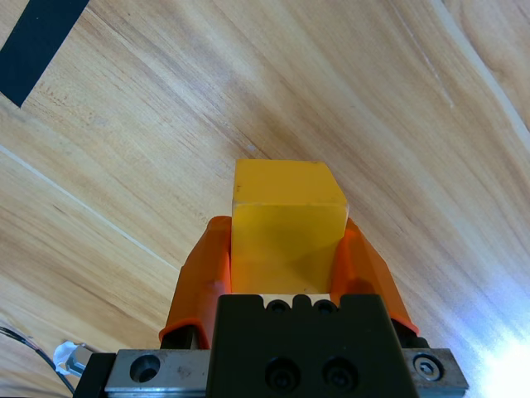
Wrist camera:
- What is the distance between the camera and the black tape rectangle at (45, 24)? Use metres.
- 0.16 metres
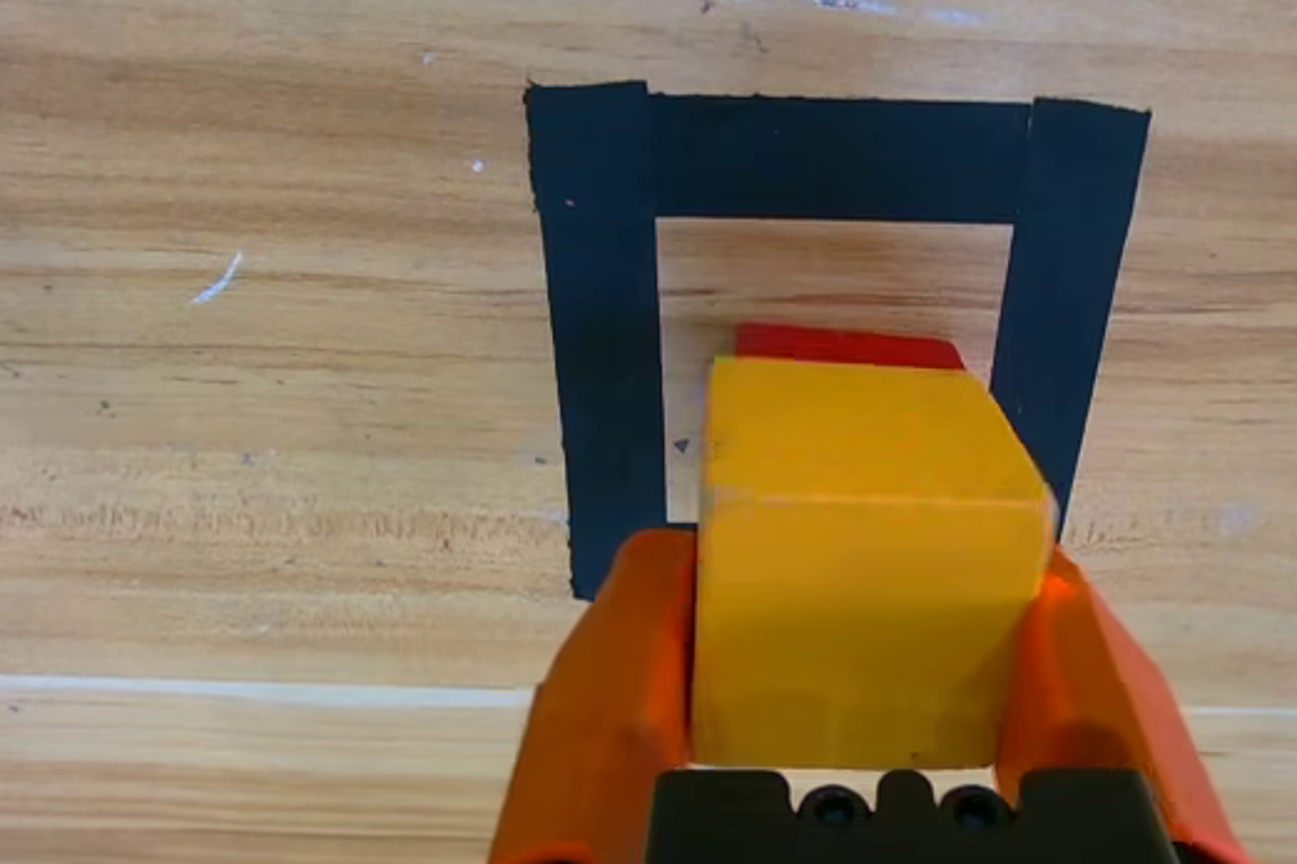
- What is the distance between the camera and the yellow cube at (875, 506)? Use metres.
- 0.11 metres
